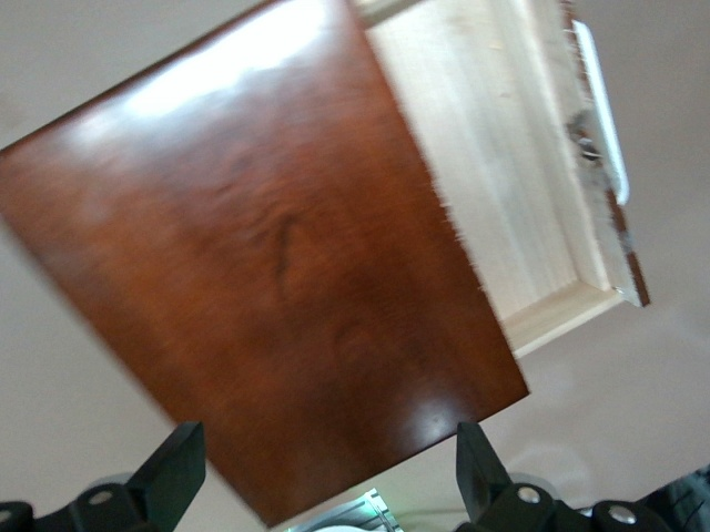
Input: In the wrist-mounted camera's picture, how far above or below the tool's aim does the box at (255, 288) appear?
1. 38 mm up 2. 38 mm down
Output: 1
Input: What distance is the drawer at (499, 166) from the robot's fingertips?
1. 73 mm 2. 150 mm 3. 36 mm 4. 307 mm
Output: 4
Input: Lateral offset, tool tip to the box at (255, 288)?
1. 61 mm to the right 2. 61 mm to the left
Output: 2
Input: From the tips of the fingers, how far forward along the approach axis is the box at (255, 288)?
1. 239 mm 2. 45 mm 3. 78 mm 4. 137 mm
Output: 4
